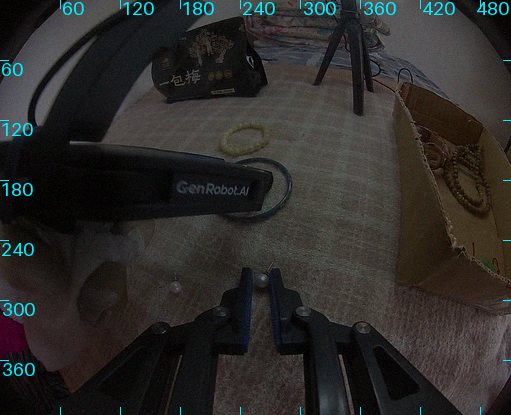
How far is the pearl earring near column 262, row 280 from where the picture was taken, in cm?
The depth is 11.8 centimetres.
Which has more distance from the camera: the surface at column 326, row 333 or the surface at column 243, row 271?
My answer is the surface at column 243, row 271.
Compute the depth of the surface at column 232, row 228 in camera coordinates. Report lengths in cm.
Looks like 14.7 centimetres.
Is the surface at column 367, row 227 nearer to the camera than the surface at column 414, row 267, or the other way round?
The surface at column 414, row 267 is nearer.
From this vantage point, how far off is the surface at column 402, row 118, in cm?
12.5 centimetres.
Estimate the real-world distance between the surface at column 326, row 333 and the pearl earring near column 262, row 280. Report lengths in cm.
Looks like 6.0 centimetres.
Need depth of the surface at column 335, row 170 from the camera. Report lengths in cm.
16.4 centimetres from the camera.
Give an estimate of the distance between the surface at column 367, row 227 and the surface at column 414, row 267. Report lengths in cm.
Somewhere around 5.4 centimetres.
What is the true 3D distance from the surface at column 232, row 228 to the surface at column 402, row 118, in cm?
approx 18.5 centimetres
